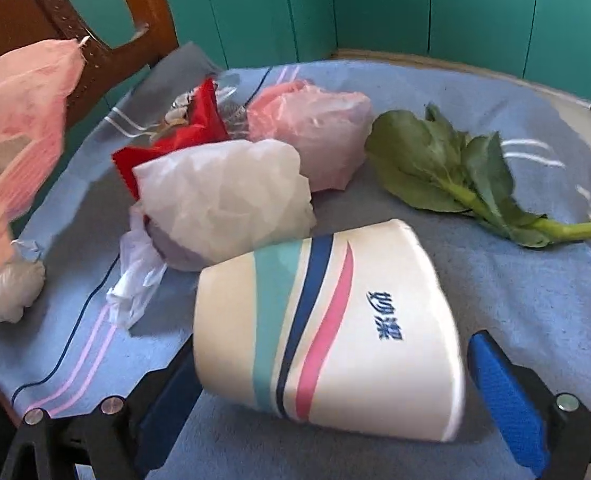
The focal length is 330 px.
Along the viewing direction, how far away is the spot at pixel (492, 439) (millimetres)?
89 mm
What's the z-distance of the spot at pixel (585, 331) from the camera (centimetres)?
9.5 cm
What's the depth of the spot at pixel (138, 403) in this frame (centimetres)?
7.2 cm
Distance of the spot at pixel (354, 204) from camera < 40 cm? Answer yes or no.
yes
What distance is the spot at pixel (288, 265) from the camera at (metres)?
0.118 m
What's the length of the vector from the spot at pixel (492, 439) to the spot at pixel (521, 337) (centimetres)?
4.5 cm
